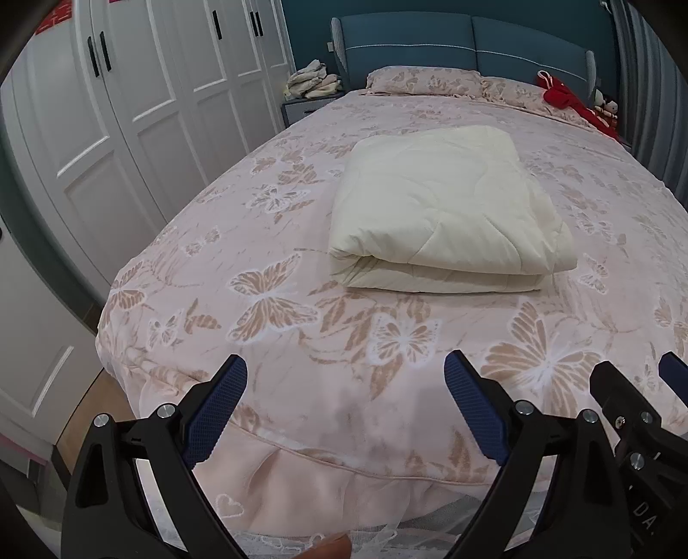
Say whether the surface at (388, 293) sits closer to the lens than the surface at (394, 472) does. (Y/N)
N
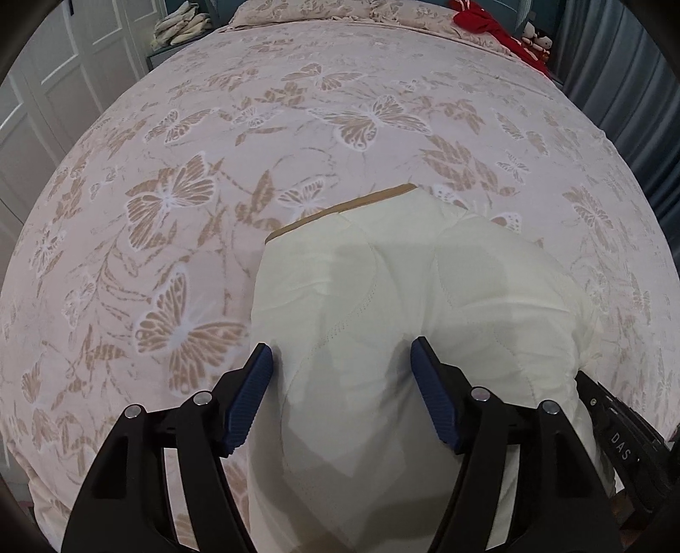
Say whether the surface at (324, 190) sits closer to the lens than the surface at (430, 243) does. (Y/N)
N
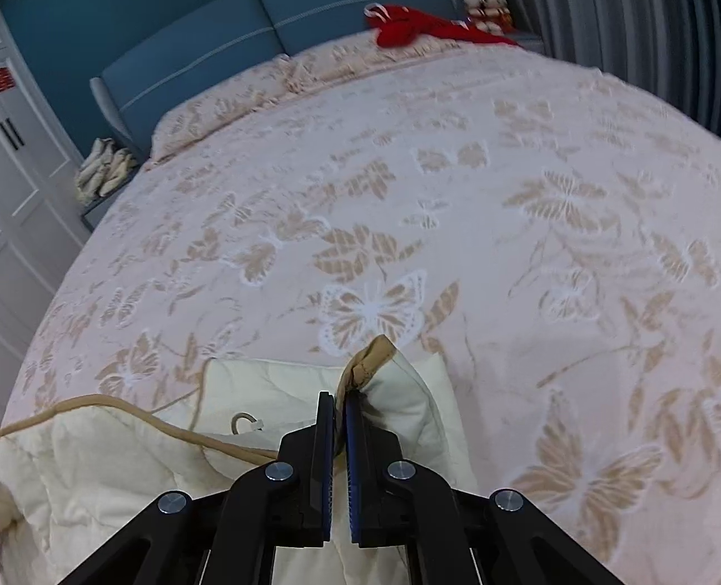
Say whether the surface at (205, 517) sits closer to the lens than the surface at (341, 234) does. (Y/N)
Y
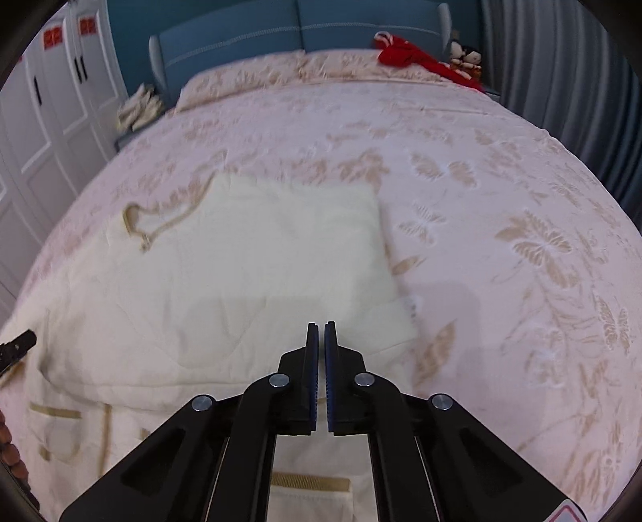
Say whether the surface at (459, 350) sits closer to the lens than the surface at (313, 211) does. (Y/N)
Y
